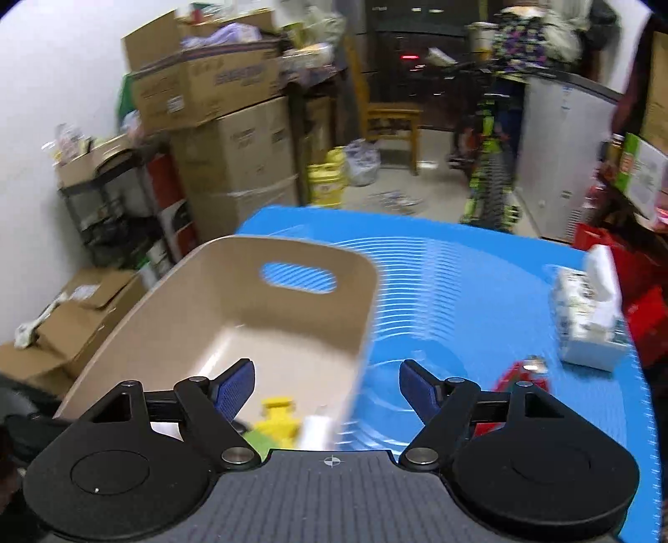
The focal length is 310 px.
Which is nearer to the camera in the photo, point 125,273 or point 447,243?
point 447,243

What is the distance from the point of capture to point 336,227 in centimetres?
53.9

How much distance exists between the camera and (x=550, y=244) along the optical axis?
469 millimetres

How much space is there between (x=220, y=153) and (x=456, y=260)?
2.454 ft

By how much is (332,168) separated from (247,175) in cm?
61.5

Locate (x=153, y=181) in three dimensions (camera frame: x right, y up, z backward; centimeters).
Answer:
(-61.5, 39.1, -89.7)

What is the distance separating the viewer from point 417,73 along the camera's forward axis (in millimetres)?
2336

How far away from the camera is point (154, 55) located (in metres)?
0.56

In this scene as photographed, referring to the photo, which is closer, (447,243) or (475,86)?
(447,243)

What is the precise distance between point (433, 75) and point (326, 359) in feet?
10.06

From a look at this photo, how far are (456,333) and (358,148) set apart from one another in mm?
1616

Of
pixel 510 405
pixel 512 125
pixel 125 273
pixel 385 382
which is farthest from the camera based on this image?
pixel 512 125

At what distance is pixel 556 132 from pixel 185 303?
1533 millimetres

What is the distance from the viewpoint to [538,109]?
3.732 feet

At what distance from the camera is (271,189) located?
1.10 meters

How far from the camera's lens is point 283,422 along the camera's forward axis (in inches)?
10.10

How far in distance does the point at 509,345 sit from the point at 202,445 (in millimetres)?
358

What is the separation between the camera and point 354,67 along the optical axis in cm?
148.2

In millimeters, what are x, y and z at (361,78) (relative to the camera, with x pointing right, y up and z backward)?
(183, 1338, -1591)

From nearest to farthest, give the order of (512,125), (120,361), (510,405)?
(510,405), (120,361), (512,125)

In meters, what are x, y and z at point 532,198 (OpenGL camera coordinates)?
(1.076, 0.517, -1.374)

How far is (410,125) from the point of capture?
1662 millimetres
